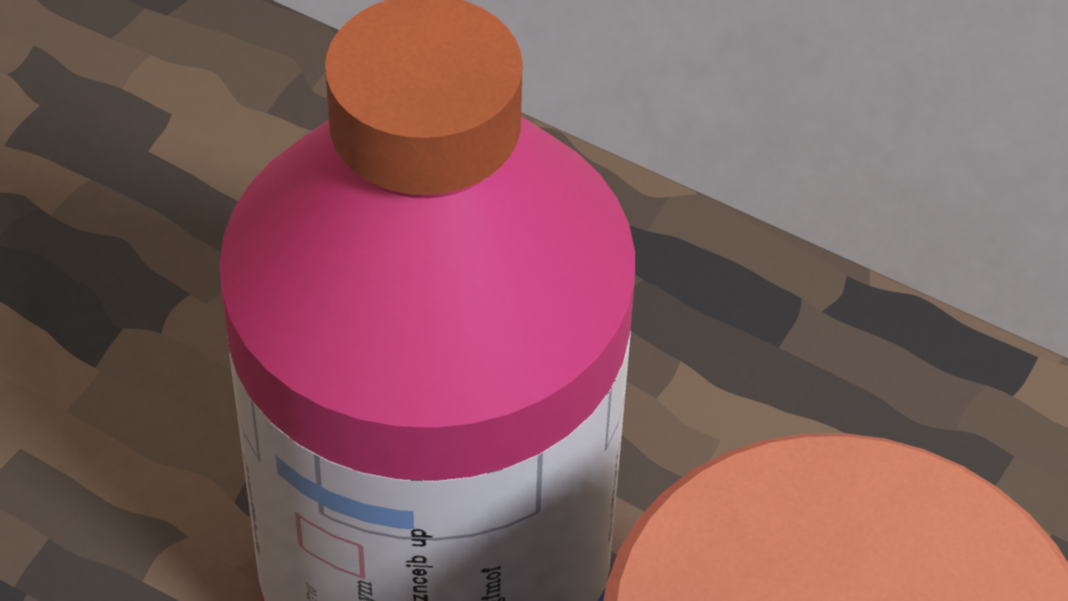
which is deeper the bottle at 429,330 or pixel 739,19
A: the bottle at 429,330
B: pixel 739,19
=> B: pixel 739,19
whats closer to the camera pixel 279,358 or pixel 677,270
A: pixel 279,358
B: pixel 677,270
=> A: pixel 279,358
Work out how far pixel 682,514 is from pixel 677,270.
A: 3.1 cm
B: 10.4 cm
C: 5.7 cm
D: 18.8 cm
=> D: 18.8 cm
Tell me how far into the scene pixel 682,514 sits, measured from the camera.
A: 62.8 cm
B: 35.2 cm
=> B: 35.2 cm
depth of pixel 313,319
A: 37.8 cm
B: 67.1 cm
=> A: 37.8 cm
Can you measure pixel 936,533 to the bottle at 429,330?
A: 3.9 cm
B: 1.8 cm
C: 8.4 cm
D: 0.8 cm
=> C: 8.4 cm
